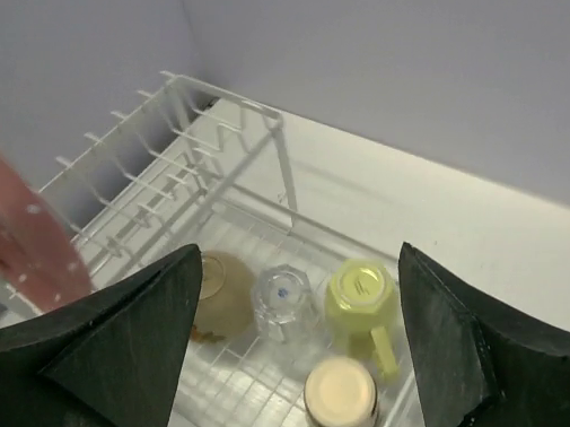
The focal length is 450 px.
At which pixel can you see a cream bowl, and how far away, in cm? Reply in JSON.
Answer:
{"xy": [220, 294], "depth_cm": 50.5}

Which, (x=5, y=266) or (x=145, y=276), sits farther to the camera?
(x=5, y=266)

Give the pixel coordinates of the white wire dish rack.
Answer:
(226,137)

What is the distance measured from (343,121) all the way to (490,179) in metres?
0.255

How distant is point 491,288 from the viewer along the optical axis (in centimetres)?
56.9

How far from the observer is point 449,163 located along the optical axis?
27.04 inches

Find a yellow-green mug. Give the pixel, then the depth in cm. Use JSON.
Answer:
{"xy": [360, 295], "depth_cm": 42.7}

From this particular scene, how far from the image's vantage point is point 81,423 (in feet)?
0.259

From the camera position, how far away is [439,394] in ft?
0.326

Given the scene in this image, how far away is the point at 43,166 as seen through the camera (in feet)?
2.159

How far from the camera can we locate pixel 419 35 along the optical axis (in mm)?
545

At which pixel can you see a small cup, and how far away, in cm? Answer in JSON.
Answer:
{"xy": [341, 399], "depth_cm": 40.0}

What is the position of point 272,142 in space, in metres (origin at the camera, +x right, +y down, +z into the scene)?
(-0.021, -0.125, 0.785)

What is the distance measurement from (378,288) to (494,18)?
0.329 meters

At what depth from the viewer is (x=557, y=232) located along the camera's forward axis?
0.600 m

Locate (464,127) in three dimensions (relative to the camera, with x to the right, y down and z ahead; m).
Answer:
(0.257, -0.124, 0.616)

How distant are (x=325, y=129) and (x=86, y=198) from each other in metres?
0.418

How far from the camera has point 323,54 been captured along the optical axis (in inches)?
25.90

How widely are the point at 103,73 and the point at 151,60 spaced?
96mm

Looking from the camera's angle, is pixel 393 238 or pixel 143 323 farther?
pixel 393 238

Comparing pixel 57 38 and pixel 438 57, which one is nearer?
pixel 438 57

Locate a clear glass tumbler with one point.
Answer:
(282,297)

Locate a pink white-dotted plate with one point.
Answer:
(6, 233)
